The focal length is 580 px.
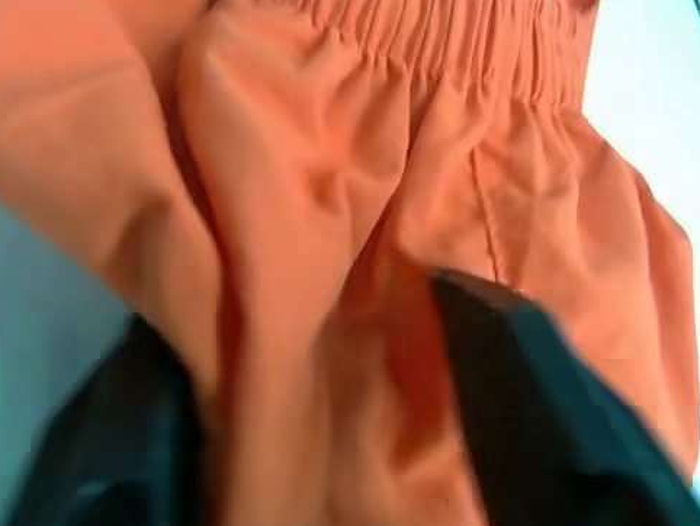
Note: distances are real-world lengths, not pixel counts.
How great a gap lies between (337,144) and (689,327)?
0.413 ft

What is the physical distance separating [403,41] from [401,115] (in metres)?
0.018

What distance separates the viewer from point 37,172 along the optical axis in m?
0.063

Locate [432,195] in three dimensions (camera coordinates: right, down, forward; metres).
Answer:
(0.015, -0.013, 0.111)

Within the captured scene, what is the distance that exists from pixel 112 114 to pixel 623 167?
125 mm

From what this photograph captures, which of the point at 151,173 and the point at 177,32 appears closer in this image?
the point at 151,173

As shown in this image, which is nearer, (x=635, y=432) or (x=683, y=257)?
(x=635, y=432)

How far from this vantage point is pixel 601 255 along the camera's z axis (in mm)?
137

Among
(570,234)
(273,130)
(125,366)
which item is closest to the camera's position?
(125,366)

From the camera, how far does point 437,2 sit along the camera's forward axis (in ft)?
0.395

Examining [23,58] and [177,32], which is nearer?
[23,58]

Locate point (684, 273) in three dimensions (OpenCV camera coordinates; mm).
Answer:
(88, 3, 159)

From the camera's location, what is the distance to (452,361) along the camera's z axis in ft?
0.298

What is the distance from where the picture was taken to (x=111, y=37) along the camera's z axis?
0.252 feet

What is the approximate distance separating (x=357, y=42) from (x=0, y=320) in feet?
0.261

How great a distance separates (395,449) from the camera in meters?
0.090

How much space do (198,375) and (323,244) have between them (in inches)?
1.19

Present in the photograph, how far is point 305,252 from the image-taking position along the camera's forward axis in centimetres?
8.2

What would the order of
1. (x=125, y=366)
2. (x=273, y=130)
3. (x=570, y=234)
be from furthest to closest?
(x=570, y=234)
(x=273, y=130)
(x=125, y=366)

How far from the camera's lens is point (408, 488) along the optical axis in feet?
0.294

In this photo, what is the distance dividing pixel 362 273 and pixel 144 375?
0.049 meters

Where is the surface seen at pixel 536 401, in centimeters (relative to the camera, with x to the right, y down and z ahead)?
(2.2, 1.6, 7.0)

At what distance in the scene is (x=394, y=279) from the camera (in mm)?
100
